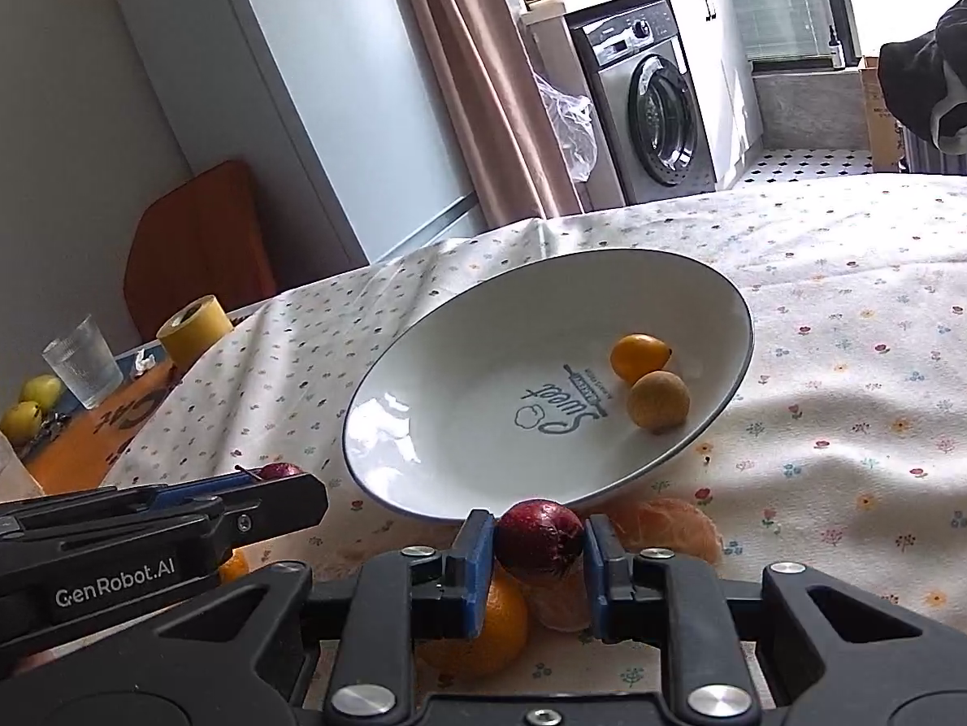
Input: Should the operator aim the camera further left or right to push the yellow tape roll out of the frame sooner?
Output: Right
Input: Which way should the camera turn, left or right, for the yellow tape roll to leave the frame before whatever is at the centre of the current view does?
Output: Right
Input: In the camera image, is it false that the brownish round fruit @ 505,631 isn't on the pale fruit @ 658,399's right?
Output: No
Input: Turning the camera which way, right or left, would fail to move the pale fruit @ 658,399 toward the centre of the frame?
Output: Left
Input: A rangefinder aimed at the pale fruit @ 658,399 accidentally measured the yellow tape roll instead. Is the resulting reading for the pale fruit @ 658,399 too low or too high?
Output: Too high
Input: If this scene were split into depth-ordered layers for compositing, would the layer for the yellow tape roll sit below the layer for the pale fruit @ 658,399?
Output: Yes
